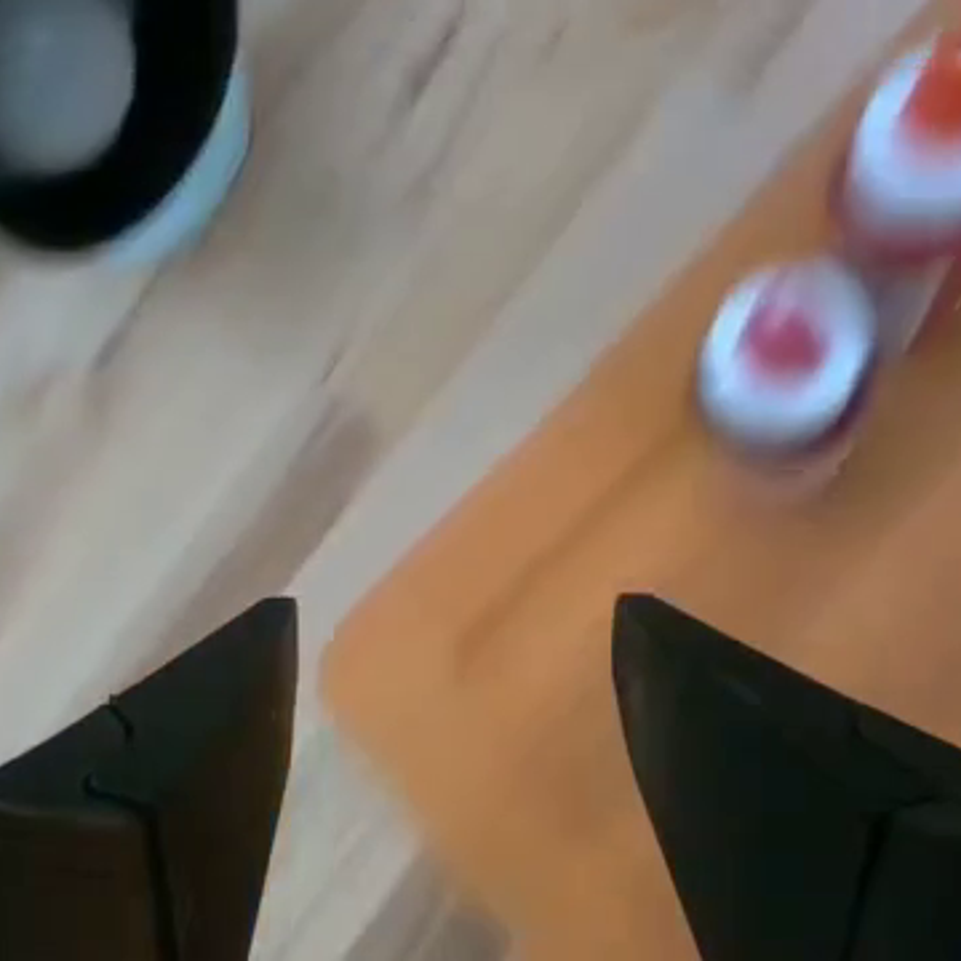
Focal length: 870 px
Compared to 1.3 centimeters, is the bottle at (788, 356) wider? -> yes
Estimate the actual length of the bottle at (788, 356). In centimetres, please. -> The overall length of the bottle at (788, 356) works out to 4.4 centimeters.
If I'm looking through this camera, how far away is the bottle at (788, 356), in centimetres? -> The bottle at (788, 356) appears at a camera distance of 15.3 centimeters.
